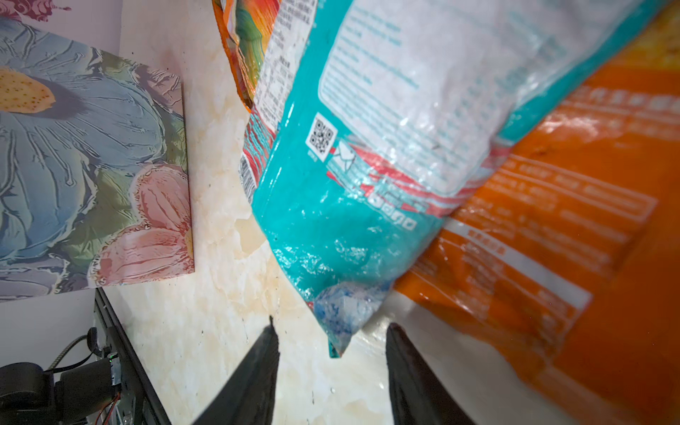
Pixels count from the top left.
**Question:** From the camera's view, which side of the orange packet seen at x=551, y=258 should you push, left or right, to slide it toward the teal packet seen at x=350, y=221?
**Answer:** right

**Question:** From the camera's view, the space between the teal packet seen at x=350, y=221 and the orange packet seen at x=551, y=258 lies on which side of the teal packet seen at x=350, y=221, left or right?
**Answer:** right

